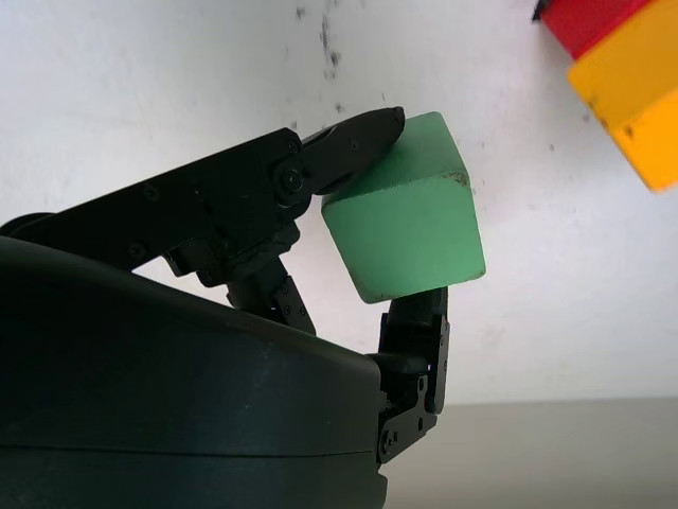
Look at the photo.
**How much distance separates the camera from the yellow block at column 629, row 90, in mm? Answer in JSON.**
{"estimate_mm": 153}

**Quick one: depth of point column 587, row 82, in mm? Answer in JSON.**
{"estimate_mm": 169}

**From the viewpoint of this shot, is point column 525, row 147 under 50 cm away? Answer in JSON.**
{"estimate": true}

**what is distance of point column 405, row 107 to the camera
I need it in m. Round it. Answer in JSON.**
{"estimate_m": 0.25}

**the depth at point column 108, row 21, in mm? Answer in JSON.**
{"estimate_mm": 205}

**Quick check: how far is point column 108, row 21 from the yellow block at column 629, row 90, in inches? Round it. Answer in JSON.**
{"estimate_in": 9}

